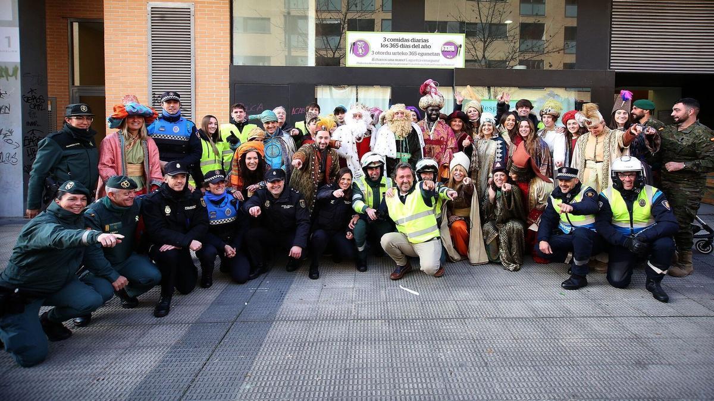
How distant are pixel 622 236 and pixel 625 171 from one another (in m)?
0.68

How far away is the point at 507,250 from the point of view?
5977 millimetres

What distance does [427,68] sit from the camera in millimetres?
9695

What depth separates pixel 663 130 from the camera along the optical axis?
19.4 ft

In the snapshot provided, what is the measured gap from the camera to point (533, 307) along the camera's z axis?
467cm

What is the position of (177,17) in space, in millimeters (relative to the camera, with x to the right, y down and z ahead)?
(-3506, -3569, 9516)

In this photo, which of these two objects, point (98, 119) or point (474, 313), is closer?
point (474, 313)

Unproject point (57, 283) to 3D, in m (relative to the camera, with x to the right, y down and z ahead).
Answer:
(-2.36, 0.65, 3.85)

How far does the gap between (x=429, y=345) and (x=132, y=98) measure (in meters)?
4.81

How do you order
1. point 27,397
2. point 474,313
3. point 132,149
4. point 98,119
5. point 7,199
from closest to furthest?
point 27,397 < point 474,313 < point 132,149 < point 7,199 < point 98,119

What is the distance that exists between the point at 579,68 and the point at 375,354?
8481mm

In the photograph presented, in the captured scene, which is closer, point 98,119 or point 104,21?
point 104,21

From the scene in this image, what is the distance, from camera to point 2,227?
8.66 meters

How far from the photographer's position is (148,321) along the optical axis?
175 inches

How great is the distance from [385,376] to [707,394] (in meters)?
2.07

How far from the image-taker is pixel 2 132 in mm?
9305

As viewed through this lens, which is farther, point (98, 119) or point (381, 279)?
point (98, 119)

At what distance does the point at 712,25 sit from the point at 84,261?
1188cm

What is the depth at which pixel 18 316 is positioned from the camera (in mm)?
3619

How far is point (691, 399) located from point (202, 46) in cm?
935

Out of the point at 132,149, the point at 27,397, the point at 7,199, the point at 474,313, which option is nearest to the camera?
the point at 27,397

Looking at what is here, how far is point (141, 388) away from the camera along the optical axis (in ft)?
10.8

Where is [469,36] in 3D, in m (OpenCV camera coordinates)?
(2.26, -3.29, 9.80)
